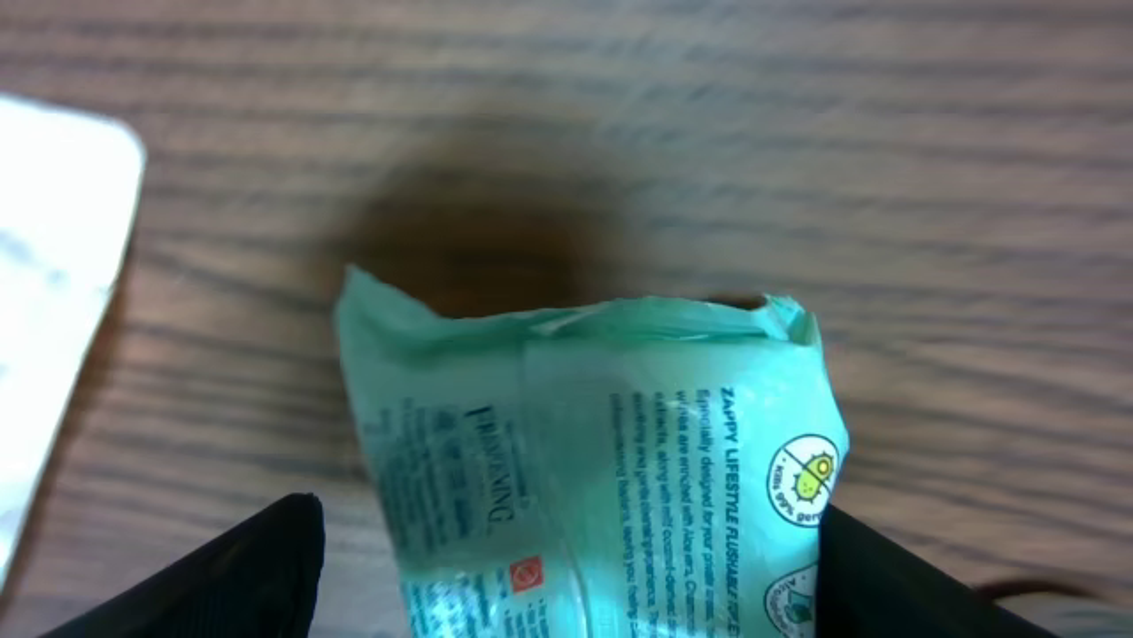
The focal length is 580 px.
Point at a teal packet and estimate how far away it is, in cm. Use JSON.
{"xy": [608, 443], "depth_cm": 7.8}
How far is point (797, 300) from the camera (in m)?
0.108
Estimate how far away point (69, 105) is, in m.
0.100
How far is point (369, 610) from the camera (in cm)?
11.5
